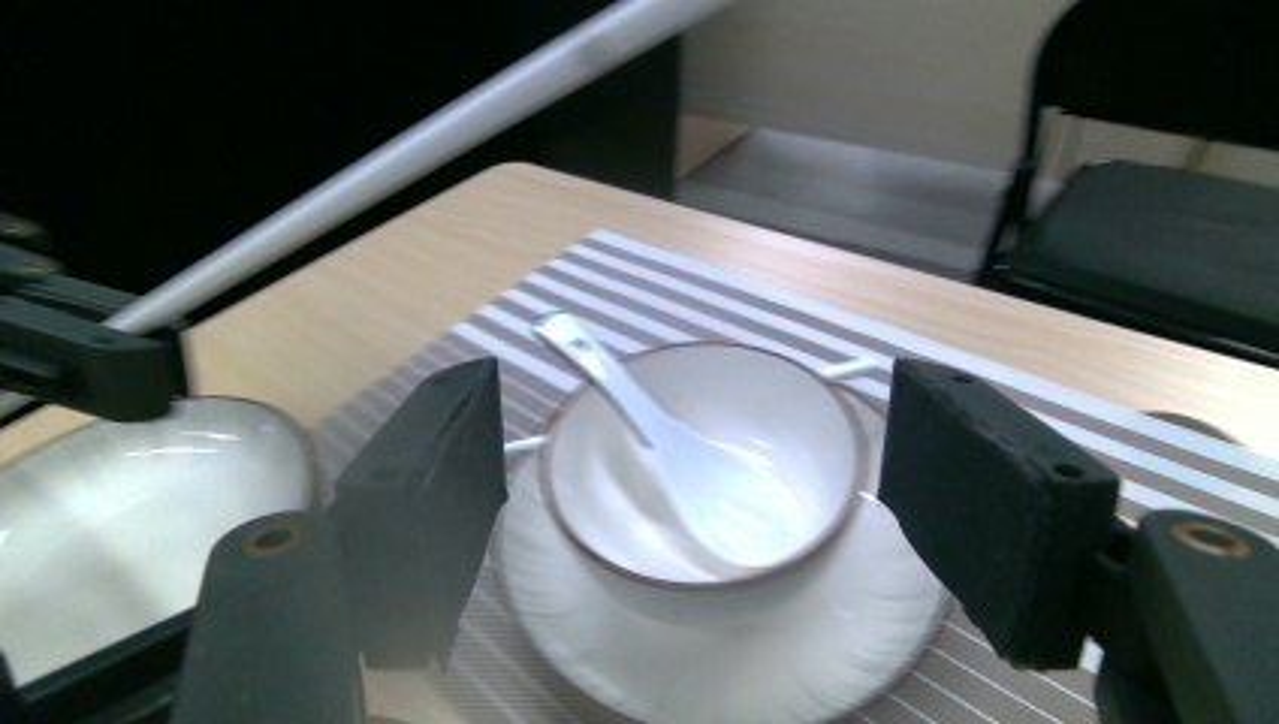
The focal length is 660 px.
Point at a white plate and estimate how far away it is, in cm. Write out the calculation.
Pixel: (782, 647)
Endpoints: (503, 579), (932, 630)
Size in pixels = √((932 − 503)² + (630 − 579)²) = 432 px
Real size ≈ 15.5 cm
Depth = focal length × real size / size in pixels = 660 × 15.5 / 432 = 23.7 cm
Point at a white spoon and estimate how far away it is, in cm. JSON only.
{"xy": [731, 499], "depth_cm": 25.8}
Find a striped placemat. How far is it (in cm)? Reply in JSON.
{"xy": [656, 297], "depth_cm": 43.7}
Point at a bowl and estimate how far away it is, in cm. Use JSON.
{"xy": [749, 396], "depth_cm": 27.5}
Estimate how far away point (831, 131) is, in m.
1.551
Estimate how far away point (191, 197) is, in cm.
117.3
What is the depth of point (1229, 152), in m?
1.115
